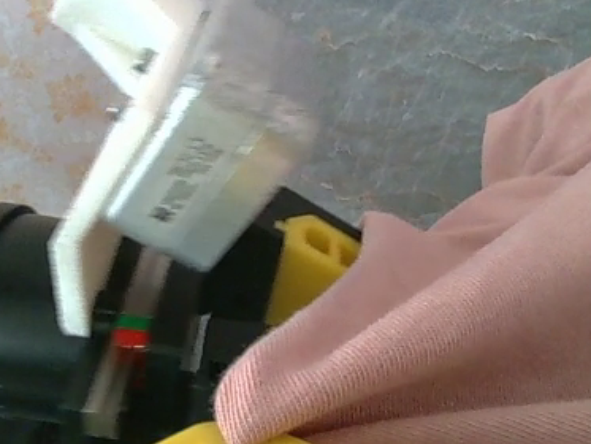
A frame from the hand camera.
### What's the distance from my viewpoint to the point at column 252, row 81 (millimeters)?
103mm

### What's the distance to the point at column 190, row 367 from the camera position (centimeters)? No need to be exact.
13cm

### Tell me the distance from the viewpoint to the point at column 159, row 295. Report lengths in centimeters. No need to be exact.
14cm

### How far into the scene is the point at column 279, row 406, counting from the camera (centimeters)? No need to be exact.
8cm

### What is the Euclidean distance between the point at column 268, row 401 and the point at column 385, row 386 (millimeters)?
21mm

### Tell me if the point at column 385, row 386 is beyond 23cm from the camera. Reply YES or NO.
NO

